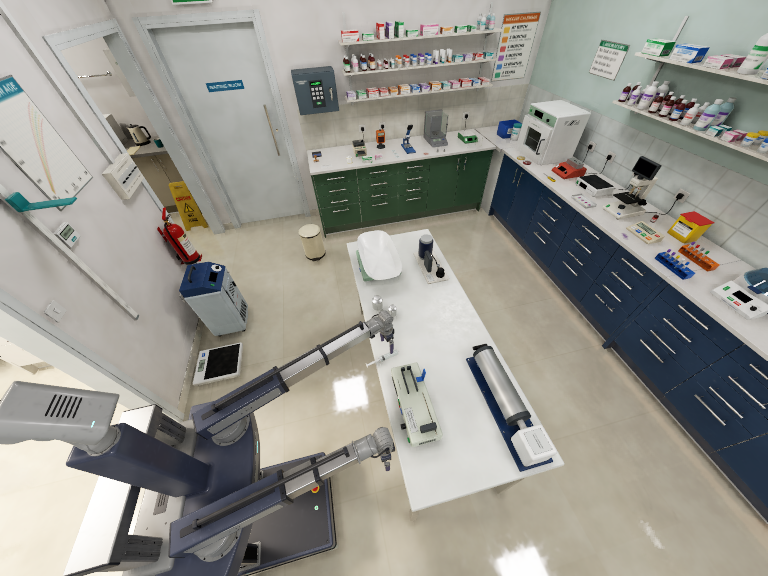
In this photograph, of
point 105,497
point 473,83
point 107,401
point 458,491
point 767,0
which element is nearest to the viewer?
point 107,401

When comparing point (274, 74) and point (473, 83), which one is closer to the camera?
point (274, 74)

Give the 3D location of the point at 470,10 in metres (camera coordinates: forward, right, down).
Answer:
(3.019, 0.890, -2.854)

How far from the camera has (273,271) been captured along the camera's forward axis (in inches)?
137.03

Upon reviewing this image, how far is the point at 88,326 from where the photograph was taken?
1675mm

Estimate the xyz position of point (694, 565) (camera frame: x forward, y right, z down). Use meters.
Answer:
(1.677, 1.773, 1.585)

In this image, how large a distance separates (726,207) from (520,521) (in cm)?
257.6

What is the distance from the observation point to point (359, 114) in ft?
11.36

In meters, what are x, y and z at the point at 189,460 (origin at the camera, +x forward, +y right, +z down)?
(0.980, -0.649, 0.576)

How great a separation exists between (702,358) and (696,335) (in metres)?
0.15

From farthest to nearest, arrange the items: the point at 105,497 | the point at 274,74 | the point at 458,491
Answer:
the point at 274,74 > the point at 458,491 > the point at 105,497

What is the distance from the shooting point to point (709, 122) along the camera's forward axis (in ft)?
6.37

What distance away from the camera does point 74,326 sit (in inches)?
62.61

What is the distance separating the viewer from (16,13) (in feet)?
5.30

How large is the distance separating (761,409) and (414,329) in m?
2.00

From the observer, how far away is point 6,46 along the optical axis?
1.52 meters

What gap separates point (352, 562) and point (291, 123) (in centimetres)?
396.6

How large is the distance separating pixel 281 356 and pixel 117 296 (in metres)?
1.26

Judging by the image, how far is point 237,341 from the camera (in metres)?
2.83

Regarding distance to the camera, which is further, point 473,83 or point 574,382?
point 473,83

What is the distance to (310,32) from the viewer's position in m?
2.85

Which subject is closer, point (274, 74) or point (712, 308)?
point (712, 308)

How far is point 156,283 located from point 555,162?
3945 mm
